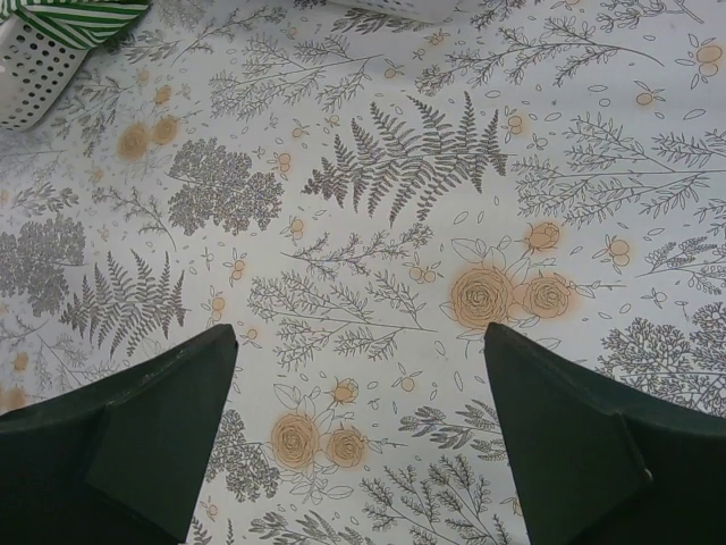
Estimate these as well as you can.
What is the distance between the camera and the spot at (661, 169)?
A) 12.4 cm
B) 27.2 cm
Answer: B
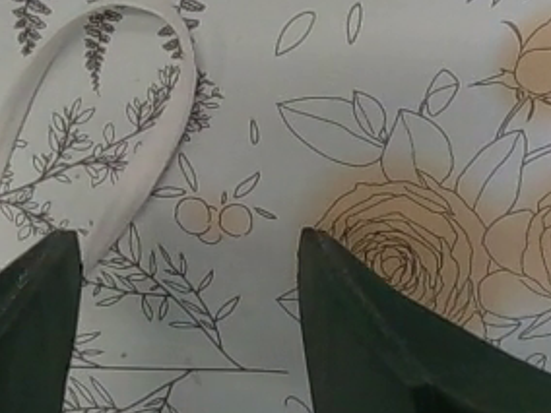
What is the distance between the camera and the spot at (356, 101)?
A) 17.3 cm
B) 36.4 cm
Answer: A
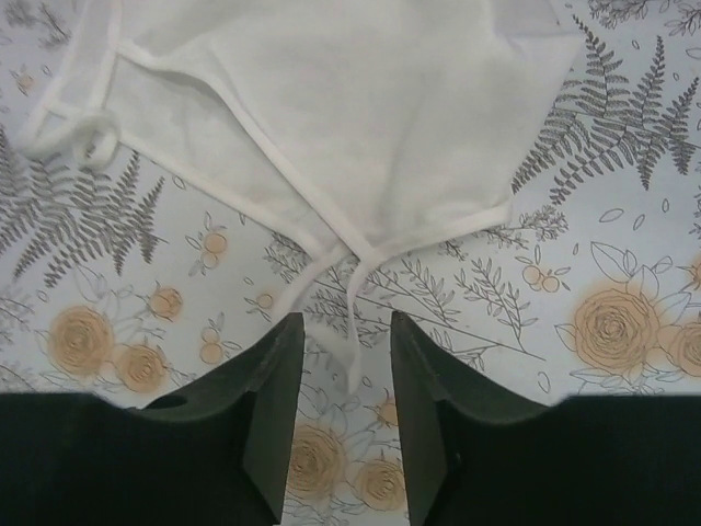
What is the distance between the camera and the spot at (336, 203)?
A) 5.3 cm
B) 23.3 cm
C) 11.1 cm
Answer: B
